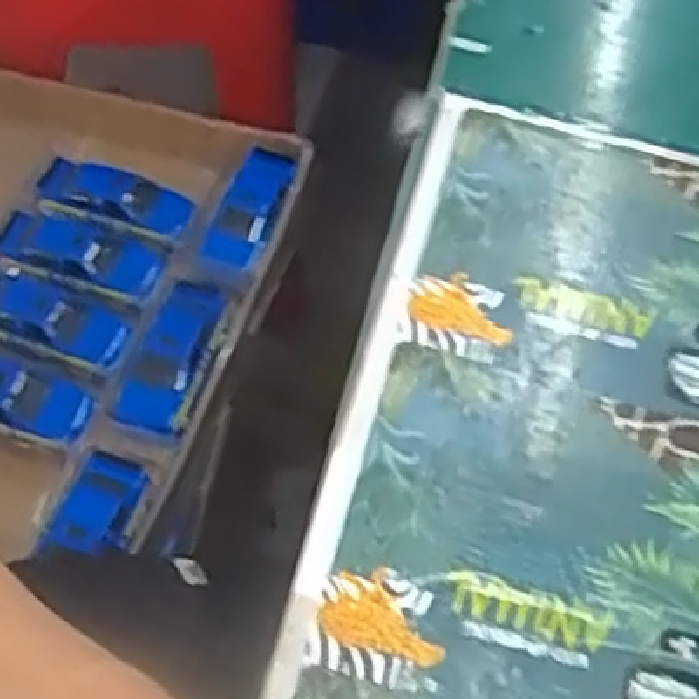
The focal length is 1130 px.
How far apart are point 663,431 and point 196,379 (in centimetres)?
44.3

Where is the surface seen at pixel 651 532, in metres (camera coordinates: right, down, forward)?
(0.113, 0.069, 0.428)

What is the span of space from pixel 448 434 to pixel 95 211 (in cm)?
55.4

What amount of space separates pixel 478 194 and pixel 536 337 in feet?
0.258

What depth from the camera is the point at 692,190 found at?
1.744 ft

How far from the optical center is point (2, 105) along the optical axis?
0.997 meters

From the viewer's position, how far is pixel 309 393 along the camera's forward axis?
4.189 feet

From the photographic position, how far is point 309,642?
38.7 centimetres

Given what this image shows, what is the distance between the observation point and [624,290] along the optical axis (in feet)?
1.611

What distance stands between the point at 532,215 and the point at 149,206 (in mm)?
492

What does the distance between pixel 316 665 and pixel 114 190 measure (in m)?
0.625

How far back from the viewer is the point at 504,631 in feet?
1.303

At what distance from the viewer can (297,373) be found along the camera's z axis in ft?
4.223

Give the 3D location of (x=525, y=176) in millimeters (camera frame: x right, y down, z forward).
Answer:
(80, -78, 526)

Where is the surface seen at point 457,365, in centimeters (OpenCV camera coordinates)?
(4.3, 0.7, 46.0)

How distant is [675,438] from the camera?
452 millimetres

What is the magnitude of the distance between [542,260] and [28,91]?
652mm

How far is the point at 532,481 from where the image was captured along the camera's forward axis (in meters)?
0.433
